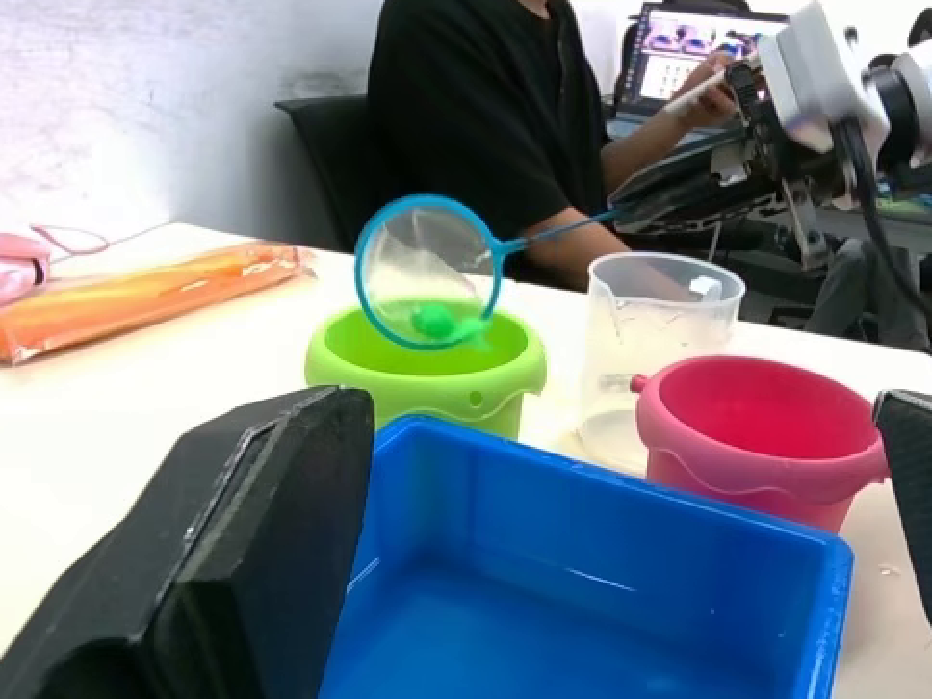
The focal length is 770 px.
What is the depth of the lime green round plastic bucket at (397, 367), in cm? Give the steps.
True span ≈ 10.9 cm
Opposite edges: (307, 361), (545, 378)
Apparent span = sqrt((545 - 307)^2 + (378 - 361)^2) = 239 px
Depth = focal length * true span / apparent span = 770 * 10.9 / 239 = 35.1 cm
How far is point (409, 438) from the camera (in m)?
0.31
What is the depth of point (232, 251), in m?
0.66
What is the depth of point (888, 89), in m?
0.32
